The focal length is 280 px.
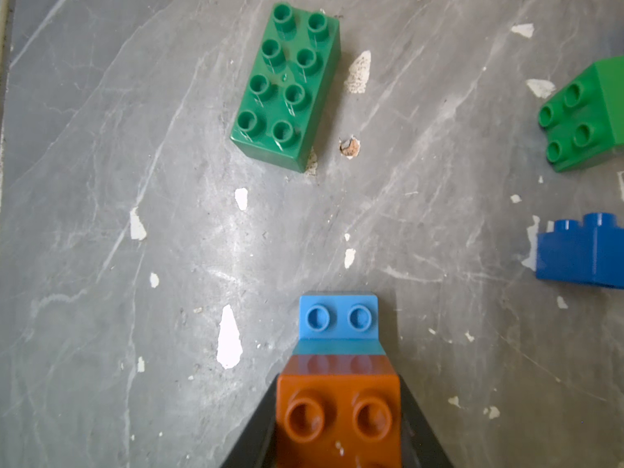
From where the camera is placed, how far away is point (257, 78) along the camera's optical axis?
0.123m

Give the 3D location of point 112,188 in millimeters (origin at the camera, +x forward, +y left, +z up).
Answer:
(153, 103, 22)

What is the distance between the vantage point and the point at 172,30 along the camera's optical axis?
158 mm

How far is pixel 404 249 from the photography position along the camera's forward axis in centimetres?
13.1

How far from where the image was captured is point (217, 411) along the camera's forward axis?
13.5cm

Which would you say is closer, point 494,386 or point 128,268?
point 494,386

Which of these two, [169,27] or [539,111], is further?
[169,27]

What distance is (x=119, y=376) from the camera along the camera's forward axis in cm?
14.3

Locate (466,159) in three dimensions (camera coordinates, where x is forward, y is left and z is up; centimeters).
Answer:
(13.1, -7.7, 3.4)

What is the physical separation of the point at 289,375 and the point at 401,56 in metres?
0.147

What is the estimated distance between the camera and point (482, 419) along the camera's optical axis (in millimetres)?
120

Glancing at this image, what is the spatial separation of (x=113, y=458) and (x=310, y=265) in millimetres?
125

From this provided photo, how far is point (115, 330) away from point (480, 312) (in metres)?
0.176

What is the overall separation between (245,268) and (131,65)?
122 mm

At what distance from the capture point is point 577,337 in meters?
0.118

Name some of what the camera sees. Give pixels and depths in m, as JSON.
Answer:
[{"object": "long light-blue studded brick", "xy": [338, 318], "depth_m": 0.107}]

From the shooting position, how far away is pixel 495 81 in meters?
0.133
